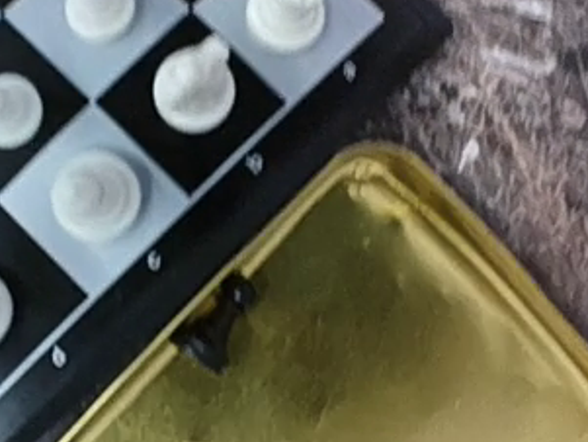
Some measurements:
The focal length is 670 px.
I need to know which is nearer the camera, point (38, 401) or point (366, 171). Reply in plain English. Of point (38, 401) and point (366, 171), the one in front from the camera's view is point (38, 401).
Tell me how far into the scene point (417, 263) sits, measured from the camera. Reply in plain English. In this image, the depth of point (417, 263) is roughly 0.173 meters.
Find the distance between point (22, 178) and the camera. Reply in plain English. Seen from the camera, point (22, 178) lies at a depth of 0.143 meters.
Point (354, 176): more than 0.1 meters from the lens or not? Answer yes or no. Yes
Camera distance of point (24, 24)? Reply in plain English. Point (24, 24) appears at a camera distance of 0.143 meters.
